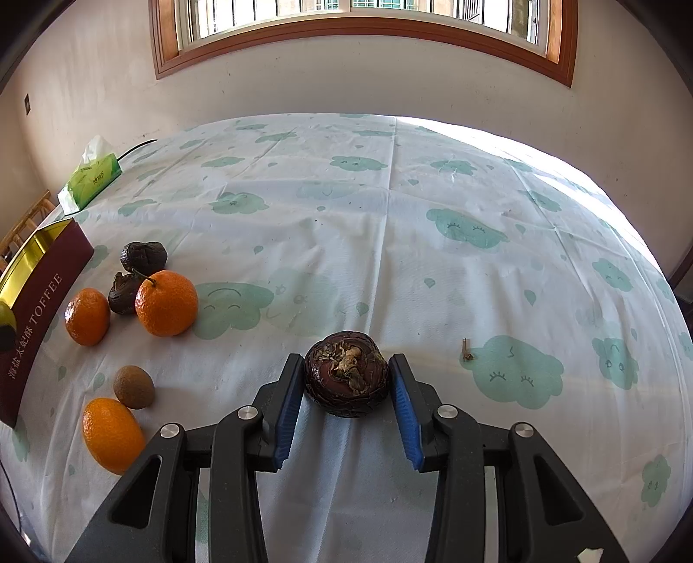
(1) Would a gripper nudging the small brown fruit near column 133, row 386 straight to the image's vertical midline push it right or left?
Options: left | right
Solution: right
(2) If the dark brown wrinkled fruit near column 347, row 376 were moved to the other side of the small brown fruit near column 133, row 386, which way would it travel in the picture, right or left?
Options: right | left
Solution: left
